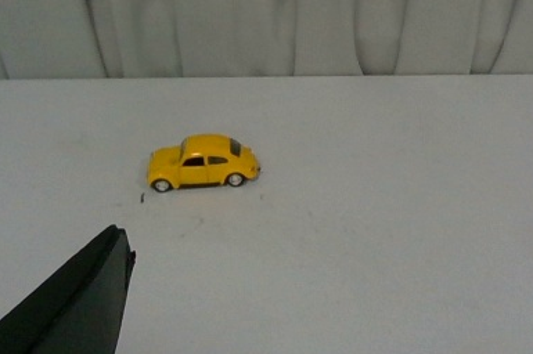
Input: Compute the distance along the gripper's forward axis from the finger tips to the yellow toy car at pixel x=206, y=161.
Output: 32.0 cm
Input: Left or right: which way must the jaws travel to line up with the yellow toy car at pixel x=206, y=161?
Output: left
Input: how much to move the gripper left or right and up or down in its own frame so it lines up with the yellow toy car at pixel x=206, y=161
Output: left by 7.6 cm / down by 21.5 cm
